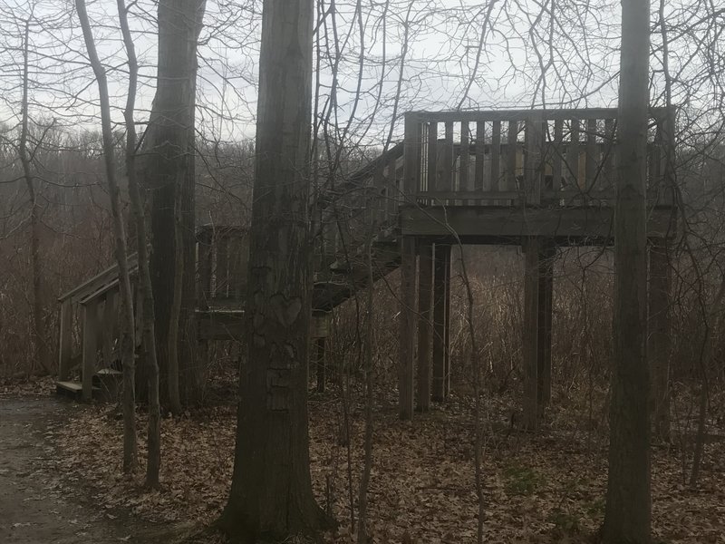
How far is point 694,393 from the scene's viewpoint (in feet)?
45.7

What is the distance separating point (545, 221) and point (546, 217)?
6cm

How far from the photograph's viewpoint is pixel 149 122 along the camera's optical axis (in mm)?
7441

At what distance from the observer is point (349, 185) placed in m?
7.98

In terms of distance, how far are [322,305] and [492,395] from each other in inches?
157

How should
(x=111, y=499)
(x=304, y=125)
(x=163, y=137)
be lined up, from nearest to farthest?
1. (x=304, y=125)
2. (x=111, y=499)
3. (x=163, y=137)

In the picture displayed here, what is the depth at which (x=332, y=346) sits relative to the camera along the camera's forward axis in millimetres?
13469

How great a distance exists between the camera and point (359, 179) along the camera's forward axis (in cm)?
923

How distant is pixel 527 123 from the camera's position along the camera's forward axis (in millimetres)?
9547

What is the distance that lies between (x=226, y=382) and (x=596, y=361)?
6469mm

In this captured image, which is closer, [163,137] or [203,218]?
[163,137]

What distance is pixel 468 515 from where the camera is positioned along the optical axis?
6.75 m

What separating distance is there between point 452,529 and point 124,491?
3.02 meters

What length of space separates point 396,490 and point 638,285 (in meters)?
3.33

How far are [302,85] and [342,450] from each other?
17.0 feet

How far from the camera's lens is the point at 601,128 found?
1010cm

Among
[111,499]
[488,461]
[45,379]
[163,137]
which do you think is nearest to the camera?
[111,499]

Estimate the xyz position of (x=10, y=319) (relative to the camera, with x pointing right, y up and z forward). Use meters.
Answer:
(-7.11, -0.96, 15.59)

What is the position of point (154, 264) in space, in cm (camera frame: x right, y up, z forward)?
(-301, 11, 1119)

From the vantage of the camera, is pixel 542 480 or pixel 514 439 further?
pixel 514 439

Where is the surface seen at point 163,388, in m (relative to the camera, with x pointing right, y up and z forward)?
(-2.86, -1.68, 11.12)

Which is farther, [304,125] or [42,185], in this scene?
[42,185]

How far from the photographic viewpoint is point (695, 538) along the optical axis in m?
6.25
